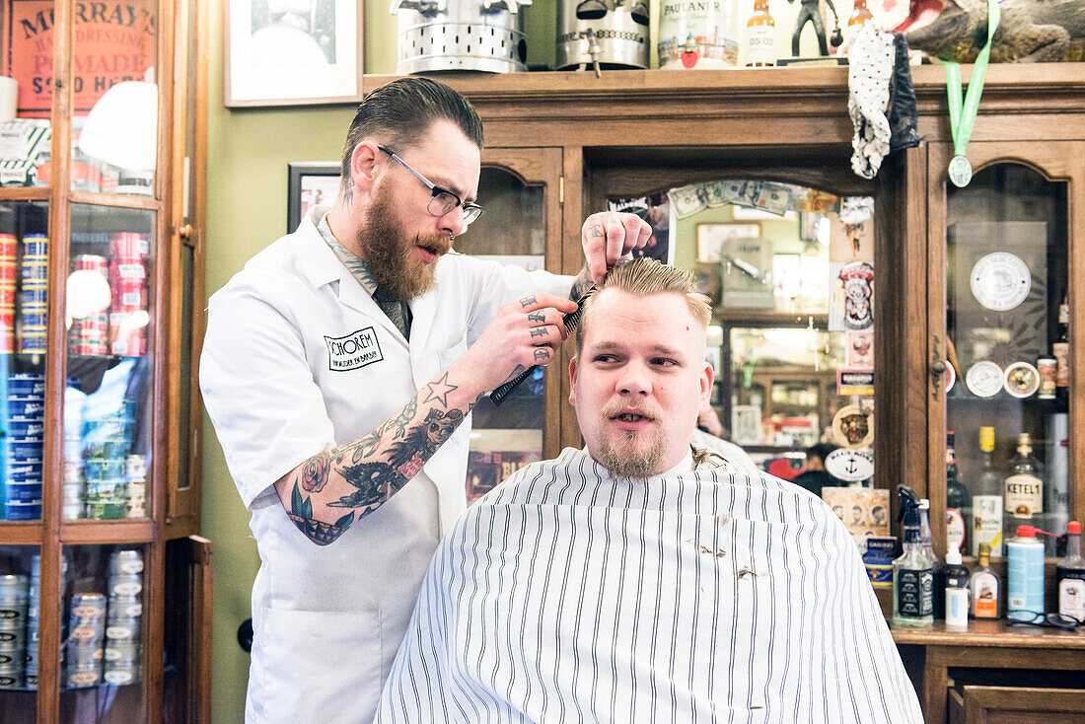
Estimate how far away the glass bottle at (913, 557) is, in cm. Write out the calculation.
Edge pixels: (912, 490), (911, 626)
Physical size: about 34.7 cm
Apparent size = sqrt((912 - 911)^2 + (626 - 490)^2) = 136 px
Focal length: about 860 px
Depth = focal length * physical size / apparent size = 860 * 34.7 / 136 = 219.4 cm
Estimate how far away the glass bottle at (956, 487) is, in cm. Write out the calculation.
Edge pixels: (946, 431), (969, 554)
Physical size: about 33.9 cm
Apparent size = sqrt((969 - 946)^2 + (554 - 431)^2) = 125 px
Depth = focal length * physical size / apparent size = 860 * 33.9 / 125 = 233.2 cm
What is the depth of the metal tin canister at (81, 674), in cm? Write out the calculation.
Edge pixels: (66, 675), (100, 675)
Physical size: about 9.2 cm
Apparent size = 100 - 66 = 34 px
Depth = focal length * physical size / apparent size = 860 * 9.2 / 34 = 232.7 cm
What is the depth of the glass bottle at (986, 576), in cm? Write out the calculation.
Edge pixels: (986, 543), (985, 618)
Physical size: about 19.7 cm
Apparent size = sqrt((986 - 985)^2 + (618 - 543)^2) = 75 px
Depth = focal length * physical size / apparent size = 860 * 19.7 / 75 = 225.9 cm
